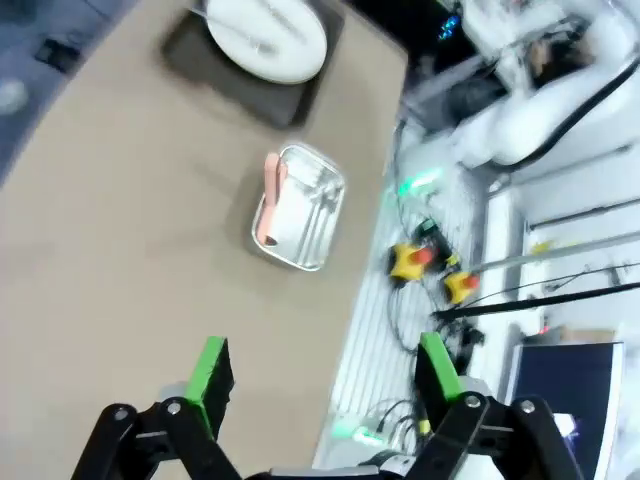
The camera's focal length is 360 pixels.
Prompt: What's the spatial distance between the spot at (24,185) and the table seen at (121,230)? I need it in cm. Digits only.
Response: 15.9

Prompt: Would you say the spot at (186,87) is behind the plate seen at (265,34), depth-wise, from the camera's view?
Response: nope

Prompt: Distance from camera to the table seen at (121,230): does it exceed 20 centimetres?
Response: yep

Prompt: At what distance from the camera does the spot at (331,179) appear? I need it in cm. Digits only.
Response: 61.9

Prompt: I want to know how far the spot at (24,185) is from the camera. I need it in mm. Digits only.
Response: 368

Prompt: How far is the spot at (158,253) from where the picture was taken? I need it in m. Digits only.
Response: 0.468

